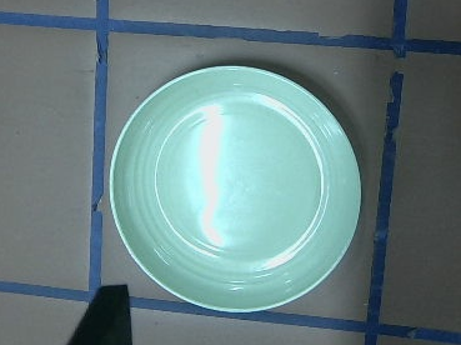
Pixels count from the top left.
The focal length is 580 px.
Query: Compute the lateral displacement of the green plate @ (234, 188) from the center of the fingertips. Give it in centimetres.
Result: For the green plate @ (234, 188): 3.4 cm to the left.
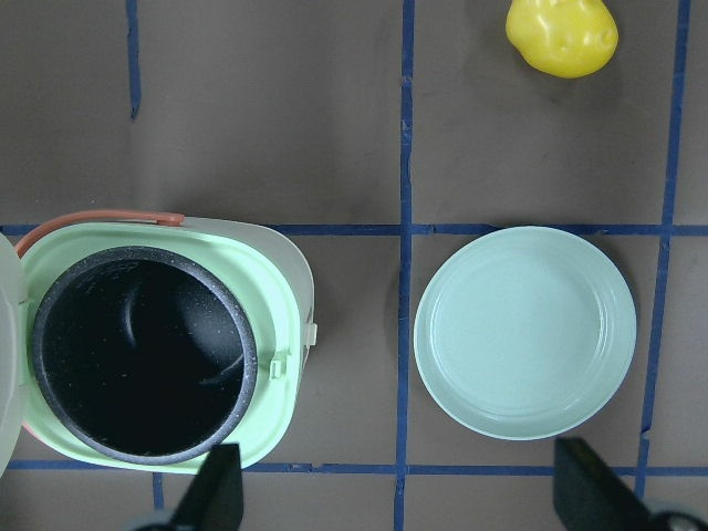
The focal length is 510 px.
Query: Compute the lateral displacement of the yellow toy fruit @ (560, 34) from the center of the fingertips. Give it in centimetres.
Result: For the yellow toy fruit @ (560, 34): 14.9 cm to the right.
